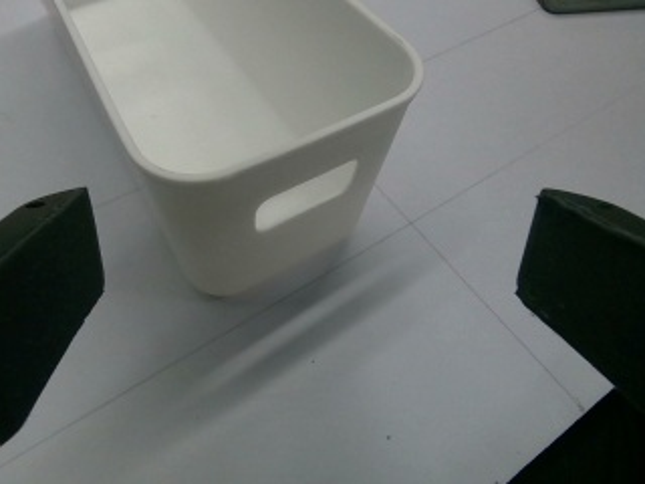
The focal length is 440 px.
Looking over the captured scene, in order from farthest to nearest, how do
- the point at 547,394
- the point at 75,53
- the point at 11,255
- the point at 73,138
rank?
the point at 73,138
the point at 547,394
the point at 75,53
the point at 11,255

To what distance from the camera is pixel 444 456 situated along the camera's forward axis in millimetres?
172

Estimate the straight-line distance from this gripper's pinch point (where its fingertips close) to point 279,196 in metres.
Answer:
0.120

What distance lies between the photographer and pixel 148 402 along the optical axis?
16.8 centimetres

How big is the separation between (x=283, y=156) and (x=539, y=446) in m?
0.152

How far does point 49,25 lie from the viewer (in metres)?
0.282

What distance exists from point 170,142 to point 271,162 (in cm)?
14.2

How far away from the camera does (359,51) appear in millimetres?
166

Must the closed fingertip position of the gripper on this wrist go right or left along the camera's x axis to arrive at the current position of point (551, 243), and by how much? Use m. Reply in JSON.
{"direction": "right", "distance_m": 0.045}

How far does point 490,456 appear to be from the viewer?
17.4cm

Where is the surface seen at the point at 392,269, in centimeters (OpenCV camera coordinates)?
(3.2, 1.3, 21.2)

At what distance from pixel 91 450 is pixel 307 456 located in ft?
0.268

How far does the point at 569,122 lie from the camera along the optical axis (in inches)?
10.95

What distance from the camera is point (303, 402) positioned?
17.5 centimetres

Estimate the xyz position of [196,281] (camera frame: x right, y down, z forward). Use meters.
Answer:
(-0.052, 0.016, 0.176)

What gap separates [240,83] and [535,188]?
17.9cm

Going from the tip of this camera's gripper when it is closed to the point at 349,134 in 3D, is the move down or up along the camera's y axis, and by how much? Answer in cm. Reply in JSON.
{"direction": "up", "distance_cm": 2.7}

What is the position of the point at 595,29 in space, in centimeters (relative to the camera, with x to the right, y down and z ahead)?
(19.4, -15.3, 33.1)

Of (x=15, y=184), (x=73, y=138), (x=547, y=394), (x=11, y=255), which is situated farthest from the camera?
(x=73, y=138)

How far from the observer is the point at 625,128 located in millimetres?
280

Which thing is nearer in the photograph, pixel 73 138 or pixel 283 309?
pixel 283 309

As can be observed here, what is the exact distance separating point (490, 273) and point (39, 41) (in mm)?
311

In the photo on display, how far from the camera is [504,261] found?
0.221 meters

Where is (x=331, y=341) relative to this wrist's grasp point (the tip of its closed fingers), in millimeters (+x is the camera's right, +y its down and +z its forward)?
(9, 48, 82)

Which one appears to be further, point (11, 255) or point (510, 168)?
point (510, 168)

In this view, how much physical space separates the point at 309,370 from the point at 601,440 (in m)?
0.117
